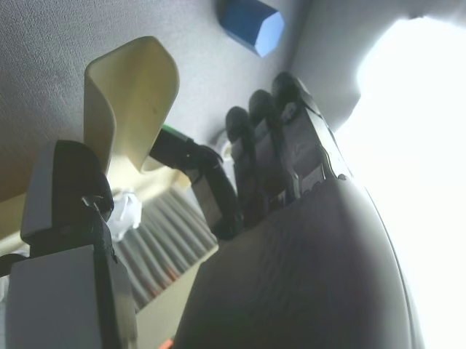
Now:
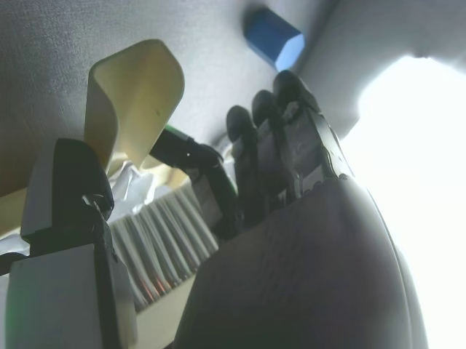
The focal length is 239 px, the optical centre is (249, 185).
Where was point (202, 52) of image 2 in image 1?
[177, 47]
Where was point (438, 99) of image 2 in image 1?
[442, 60]
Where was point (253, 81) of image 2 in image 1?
[238, 72]
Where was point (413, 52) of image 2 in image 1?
[407, 13]
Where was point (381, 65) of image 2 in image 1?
[375, 33]
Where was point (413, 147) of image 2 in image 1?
[421, 117]
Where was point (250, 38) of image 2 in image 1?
[226, 25]
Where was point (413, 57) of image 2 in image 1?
[407, 18]
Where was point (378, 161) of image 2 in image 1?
[387, 137]
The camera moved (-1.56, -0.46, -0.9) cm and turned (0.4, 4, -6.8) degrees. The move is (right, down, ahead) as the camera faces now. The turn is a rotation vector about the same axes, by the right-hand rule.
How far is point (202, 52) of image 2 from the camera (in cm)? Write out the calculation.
Same point in image 1: (177, 47)
Lens distortion: small
Corrected for the turn = (177, 47) rotated by (-0.4, -4, 6.8) degrees = (176, 38)
Disparity in x = 176 − 202 = -26 px
Pixels from centre = 176 − 249 = -73 px
Depth = (focal length × move right − pixels from centre × move ahead) ÷ disparity = (239 × (-1.56) − (-73) × (-0.9)) ÷ (-26) = (-372.84 − 65.7) ÷ (-26) = -438.54 ÷ (-26) = 16.9 cm
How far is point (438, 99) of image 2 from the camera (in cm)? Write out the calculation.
Same point in image 1: (442, 60)
Lens distortion: small
Corrected for the turn = (442, 60) rotated by (-0.4, -4, 6.8) degrees = (428, 90)
Disparity in x = 428 − 438 = -10 px
Pixels from centre = 428 − 249 = 179 px
Depth = (focal length × move right − pixels from centre × move ahead) ÷ disparity = (239 × (-1.56) − 179 × (-0.9)) ÷ (-10) = (-372.84 − (-161.1)) ÷ (-10) = -211.74 ÷ (-10) = 21.2 cm
